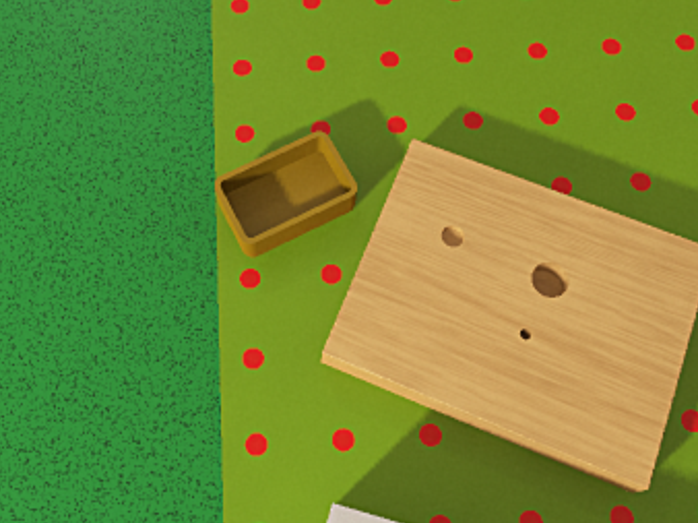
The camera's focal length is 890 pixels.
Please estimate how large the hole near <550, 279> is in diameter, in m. 0.020
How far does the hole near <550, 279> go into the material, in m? 0.014
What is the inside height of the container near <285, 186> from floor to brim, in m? 0.019
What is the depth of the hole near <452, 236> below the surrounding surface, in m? 0.005
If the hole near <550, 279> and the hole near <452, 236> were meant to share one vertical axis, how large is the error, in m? 0.055
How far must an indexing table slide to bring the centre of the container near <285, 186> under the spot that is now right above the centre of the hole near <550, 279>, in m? 0.151
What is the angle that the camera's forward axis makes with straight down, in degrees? 19
